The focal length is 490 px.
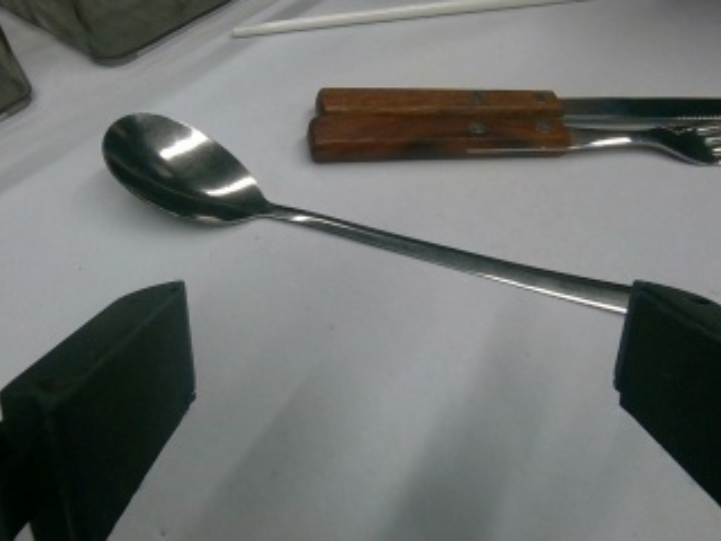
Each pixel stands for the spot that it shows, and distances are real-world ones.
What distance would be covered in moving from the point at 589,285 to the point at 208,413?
4.83 inches

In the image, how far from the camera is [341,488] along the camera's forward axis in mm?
118

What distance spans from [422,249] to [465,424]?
5.8 cm

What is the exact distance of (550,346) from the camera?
0.145 metres

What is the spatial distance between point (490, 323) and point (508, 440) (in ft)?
0.114

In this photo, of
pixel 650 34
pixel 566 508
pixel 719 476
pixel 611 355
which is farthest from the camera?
pixel 650 34

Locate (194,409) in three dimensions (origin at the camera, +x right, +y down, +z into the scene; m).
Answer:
(-0.042, 0.036, 0.125)

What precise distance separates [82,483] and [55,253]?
0.357ft

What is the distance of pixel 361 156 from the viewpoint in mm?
176

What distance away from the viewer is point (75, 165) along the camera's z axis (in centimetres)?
16.9

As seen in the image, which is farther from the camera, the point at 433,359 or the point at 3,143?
the point at 3,143

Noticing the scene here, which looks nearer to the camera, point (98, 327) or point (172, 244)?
point (98, 327)

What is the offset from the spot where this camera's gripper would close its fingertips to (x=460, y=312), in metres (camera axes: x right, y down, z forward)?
(0.021, 0.005, 0.035)

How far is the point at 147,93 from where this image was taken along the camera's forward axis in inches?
7.61

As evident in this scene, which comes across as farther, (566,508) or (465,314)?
(465,314)

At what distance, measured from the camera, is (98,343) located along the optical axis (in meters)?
0.070

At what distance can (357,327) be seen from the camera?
14.3 cm

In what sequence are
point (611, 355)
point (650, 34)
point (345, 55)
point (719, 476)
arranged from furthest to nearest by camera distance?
point (650, 34) > point (345, 55) > point (611, 355) > point (719, 476)

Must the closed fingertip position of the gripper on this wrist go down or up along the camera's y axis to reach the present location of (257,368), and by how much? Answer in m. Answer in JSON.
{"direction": "down", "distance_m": 0.019}

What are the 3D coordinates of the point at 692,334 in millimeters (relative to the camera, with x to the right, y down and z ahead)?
(50, 10, 72)

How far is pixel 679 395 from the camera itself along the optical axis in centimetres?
7.5

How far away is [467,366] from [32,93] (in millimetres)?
191

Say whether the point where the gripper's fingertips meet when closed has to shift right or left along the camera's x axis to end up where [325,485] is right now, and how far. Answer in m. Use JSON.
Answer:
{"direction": "left", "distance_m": 0.018}

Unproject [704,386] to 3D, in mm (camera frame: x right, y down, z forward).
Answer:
(50, 17, 71)

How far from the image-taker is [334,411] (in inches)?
5.05

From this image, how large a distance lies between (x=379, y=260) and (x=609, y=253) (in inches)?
3.15

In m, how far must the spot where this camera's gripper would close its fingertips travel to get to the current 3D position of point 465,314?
0.042
